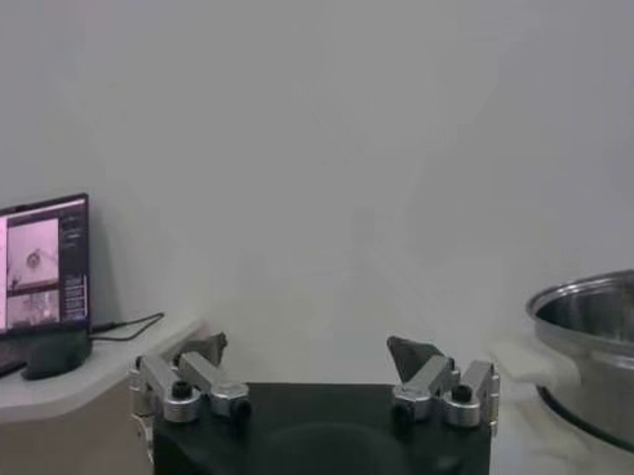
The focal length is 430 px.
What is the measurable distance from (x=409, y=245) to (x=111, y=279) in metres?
0.541

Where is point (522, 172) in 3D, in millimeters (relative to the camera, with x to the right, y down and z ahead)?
(305, -97, 648)

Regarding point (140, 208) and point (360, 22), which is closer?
point (360, 22)

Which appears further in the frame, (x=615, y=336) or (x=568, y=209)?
(x=568, y=209)

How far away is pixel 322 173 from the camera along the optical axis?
700 mm

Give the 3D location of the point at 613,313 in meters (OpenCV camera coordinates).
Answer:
(0.308, 0.078, 0.454)

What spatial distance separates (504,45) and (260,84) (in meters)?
0.381

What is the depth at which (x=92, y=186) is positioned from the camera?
77.1 centimetres

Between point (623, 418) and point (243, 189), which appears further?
point (243, 189)

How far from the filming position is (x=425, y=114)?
0.669m

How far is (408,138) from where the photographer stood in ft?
2.215

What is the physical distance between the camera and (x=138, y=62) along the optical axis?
0.746 m

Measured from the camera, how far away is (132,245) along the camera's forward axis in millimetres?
761

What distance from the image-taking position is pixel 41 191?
78.9 cm

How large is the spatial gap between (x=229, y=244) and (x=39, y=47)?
53.5 cm

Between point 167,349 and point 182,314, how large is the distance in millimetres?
140

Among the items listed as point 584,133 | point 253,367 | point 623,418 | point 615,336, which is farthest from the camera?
point 253,367

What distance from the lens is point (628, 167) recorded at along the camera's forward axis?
623mm

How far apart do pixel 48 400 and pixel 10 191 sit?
0.577 meters

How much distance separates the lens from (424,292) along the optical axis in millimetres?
681

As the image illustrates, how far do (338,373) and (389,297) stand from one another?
0.153 m

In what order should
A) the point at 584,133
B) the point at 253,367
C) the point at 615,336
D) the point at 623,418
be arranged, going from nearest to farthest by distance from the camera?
the point at 623,418
the point at 615,336
the point at 584,133
the point at 253,367

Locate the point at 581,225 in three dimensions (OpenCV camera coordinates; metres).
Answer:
(0.385, -0.018, 0.637)
